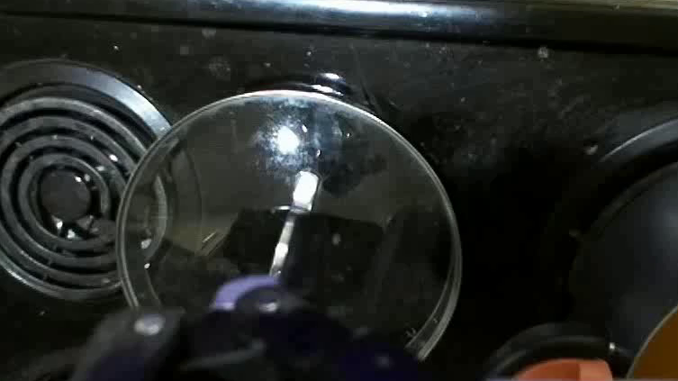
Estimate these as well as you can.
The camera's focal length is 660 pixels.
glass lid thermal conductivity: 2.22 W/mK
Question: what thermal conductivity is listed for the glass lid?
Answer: 2.22 W/mK

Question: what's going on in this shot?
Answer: A wrist camera looks down at a stovetop with a clear round glass lid in the middle, a spiral burner on the left and part of a dark round item on the right.

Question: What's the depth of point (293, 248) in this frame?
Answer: About 468 mm

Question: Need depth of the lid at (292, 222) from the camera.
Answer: About 460 mm

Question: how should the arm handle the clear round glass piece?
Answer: Grip it gently and set it down slowly, since glass can chip or crack.

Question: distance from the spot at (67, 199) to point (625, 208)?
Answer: About 374 mm

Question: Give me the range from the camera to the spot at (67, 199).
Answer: About 474 mm

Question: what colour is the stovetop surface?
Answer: black

